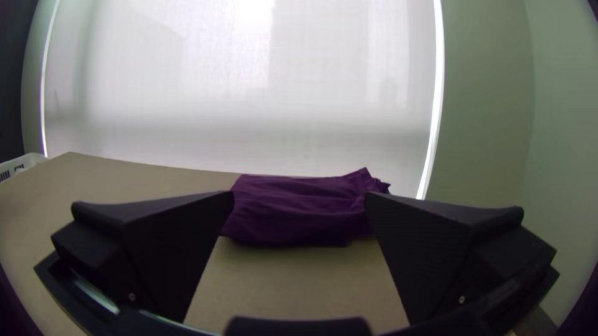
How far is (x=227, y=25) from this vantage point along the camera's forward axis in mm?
527

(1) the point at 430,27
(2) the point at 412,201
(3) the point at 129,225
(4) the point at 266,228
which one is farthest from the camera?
(1) the point at 430,27

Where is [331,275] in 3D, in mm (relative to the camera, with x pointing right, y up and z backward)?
(39, -164, -226)

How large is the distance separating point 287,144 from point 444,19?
0.728m

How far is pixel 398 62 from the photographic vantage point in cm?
59.0

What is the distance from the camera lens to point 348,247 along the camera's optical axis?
28.1cm

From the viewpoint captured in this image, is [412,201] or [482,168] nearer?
[412,201]

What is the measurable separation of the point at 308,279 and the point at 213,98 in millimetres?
526

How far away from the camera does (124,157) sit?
576 millimetres

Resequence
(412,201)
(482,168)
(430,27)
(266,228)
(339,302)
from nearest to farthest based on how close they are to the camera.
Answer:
(412,201) → (339,302) → (266,228) → (482,168) → (430,27)

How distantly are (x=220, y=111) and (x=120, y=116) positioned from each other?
0.397m

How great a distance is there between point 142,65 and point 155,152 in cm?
29.1

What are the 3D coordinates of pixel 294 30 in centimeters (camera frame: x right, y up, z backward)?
(-1.3, 31.7, -54.7)

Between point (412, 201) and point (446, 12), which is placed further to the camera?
point (446, 12)

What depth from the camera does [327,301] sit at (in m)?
0.184

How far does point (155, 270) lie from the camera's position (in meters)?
0.045

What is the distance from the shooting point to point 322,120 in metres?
0.612

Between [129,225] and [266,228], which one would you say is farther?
[266,228]

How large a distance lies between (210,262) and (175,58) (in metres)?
0.574

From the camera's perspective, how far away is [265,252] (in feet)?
0.861

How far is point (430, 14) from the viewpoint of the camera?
1.815 ft

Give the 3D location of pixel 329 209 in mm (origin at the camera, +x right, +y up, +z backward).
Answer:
(45, -102, -315)

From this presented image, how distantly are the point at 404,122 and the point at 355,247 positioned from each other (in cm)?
49.4
